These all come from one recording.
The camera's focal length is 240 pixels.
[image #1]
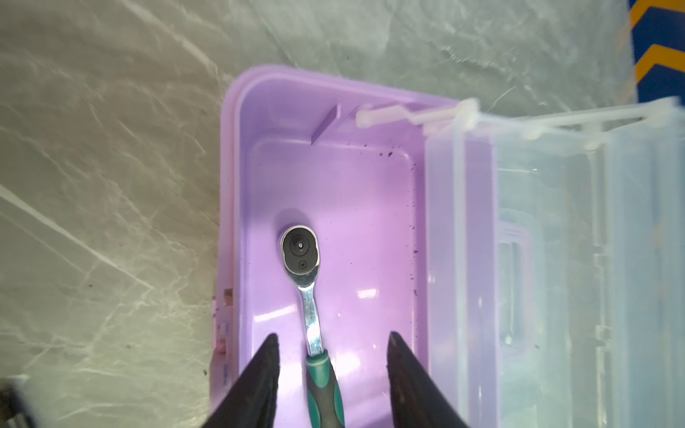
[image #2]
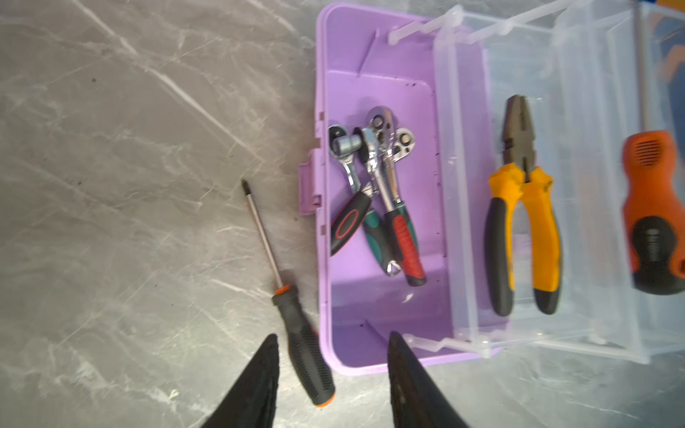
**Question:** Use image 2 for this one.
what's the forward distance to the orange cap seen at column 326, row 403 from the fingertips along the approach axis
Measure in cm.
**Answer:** approximately 5.2 centimeters

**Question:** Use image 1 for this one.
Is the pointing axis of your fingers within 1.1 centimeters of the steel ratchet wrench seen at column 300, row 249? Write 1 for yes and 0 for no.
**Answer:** 0

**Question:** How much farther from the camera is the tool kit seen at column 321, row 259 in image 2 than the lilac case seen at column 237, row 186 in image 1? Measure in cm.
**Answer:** 7.1 centimeters

